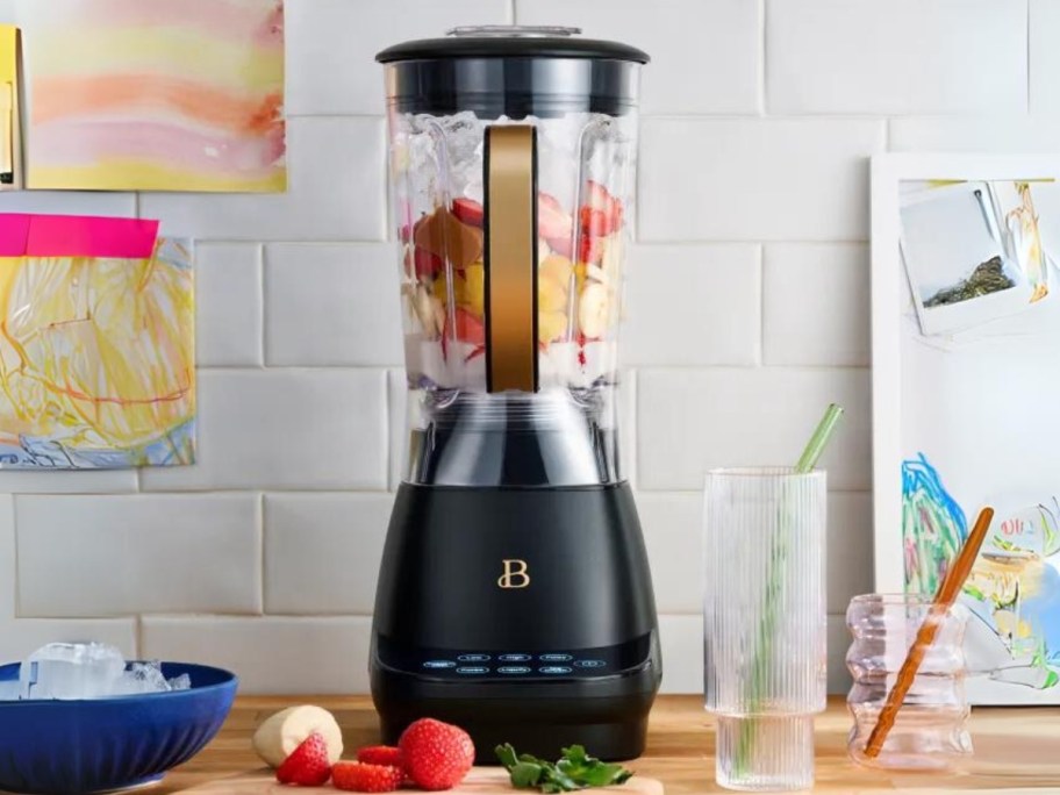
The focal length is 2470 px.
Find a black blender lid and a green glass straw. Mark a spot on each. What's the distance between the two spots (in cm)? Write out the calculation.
Black blender lid: at (510, 45), depth ≈ 145.3 cm
Green glass straw: at (774, 592), depth ≈ 142.4 cm
Difference across the image ≈ 35.4 cm
Depth difference = 145.3 - 142.4 = 2.9 cm
Total distance = √(difference across the image² + depth difference²) = √(35.4² + 2.9²) = 35.5 cm
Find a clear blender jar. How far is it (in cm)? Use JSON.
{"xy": [511, 250], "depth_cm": 141.2}
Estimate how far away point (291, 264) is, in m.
1.686
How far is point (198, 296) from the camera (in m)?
1.686
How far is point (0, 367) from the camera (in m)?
1.678
